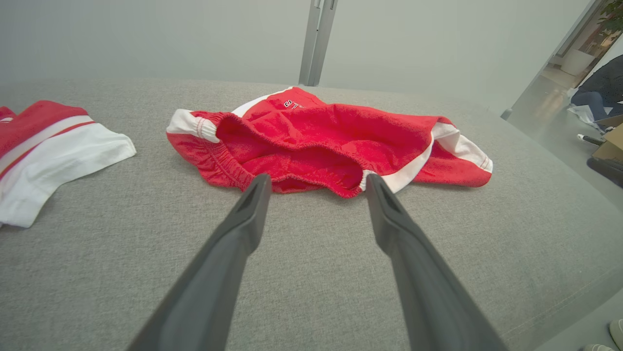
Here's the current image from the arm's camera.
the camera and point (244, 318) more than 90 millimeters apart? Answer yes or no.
Yes
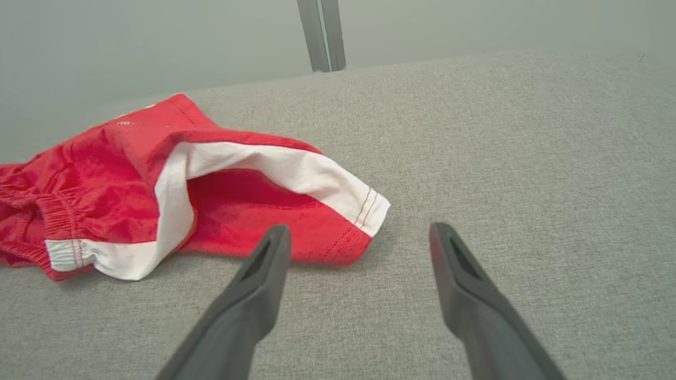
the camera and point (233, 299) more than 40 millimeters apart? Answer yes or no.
Yes
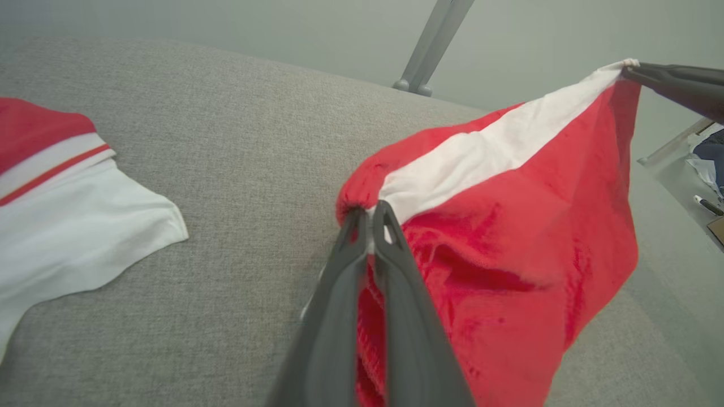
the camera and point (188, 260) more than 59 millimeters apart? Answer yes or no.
Yes
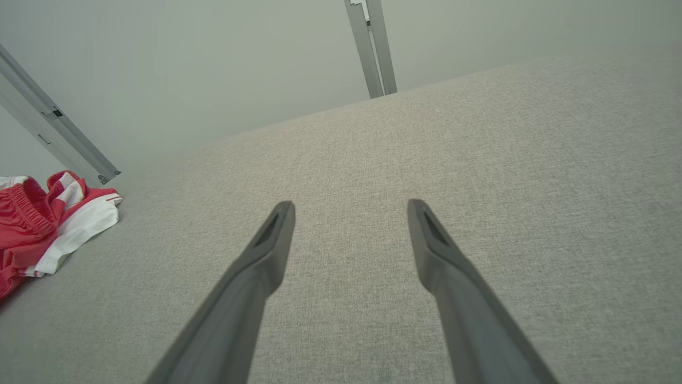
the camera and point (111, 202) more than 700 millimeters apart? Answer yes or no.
No
